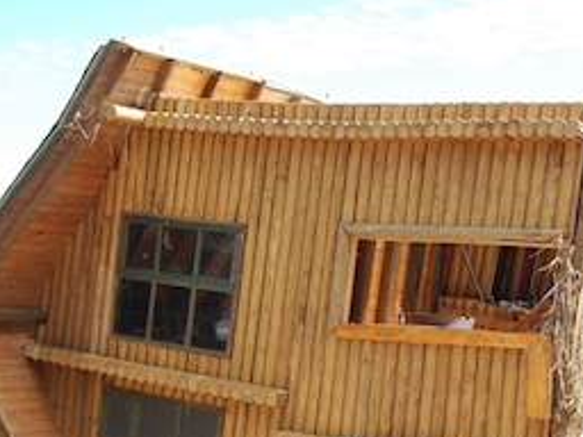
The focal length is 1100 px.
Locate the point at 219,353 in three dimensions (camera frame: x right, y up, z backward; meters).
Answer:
(-0.68, -1.30, -10.63)

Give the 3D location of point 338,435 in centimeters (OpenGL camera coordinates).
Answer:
(42, -193, -982)

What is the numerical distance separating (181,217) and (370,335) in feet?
8.19

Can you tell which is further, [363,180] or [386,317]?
[386,317]

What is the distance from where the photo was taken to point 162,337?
36.5 ft

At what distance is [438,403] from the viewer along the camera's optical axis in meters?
9.41

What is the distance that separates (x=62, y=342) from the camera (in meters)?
11.9

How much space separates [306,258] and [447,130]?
6.08ft

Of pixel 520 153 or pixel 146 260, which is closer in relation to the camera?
pixel 520 153

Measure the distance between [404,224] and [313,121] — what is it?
1.30 metres

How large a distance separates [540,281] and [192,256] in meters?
4.95

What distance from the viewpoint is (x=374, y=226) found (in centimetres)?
971

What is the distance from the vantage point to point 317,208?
10.1 m

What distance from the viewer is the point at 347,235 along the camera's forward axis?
9.88 metres

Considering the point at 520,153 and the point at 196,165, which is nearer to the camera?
the point at 520,153

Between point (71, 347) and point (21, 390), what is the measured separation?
72 centimetres

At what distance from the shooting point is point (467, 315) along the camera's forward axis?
14225 mm

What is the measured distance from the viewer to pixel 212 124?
417 inches

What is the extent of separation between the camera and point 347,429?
9793 millimetres

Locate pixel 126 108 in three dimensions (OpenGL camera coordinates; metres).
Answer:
(-1.60, 1.07, -10.77)

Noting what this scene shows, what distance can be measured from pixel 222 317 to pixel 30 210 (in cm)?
230
